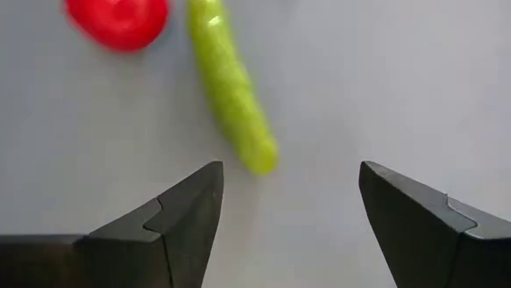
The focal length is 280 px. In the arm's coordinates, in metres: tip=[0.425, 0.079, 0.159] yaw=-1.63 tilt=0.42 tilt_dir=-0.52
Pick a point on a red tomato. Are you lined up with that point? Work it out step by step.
Red tomato: at (116, 7)
Spot straight below the gripper: (256, 155)
Gap right in the image ~ -0.099 m
Gap up in the image ~ 0.102 m
Image right, in the arm's axes = (cos(yaw), sin(yaw)) = (cos(-1.63), sin(-1.63)) = (-0.059, -0.998)
Image up, in the arm's axes = (-sin(yaw), cos(yaw)) = (0.998, -0.059)
Move = gap right * image right + gap up * image up = -0.099 * (-0.059, -0.998) + 0.102 * (0.998, -0.059) = (0.108, 0.093) m
New position = tip + move = (0.425, 0.079) + (0.108, 0.093) = (0.533, 0.172) m
Distance to move = sqrt(0.108**2 + 0.093**2) = 0.143 m
Lined up (within 0.02 m)? 0.143 >= 0.02, so no
